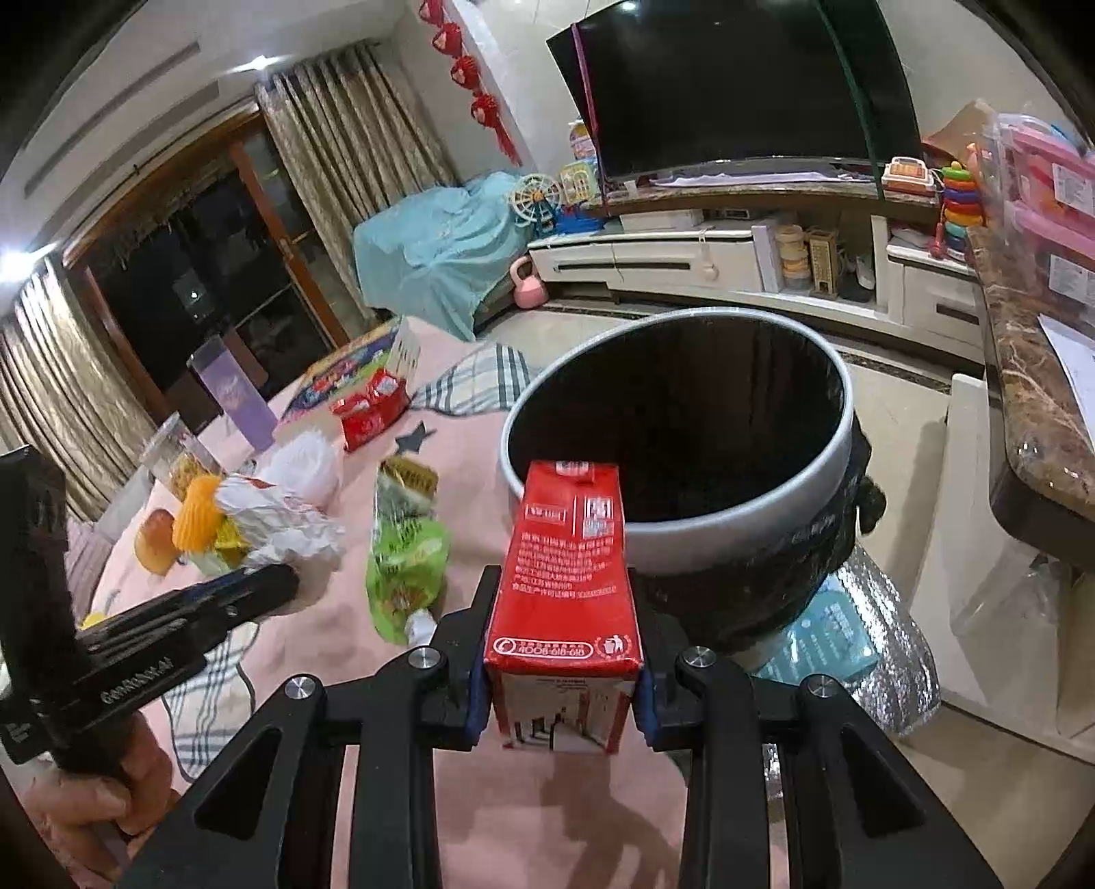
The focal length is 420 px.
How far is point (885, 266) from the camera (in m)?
0.729
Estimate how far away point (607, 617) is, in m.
0.088
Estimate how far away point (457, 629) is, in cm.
9.0
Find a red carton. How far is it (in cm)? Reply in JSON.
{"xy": [564, 649], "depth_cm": 8.1}
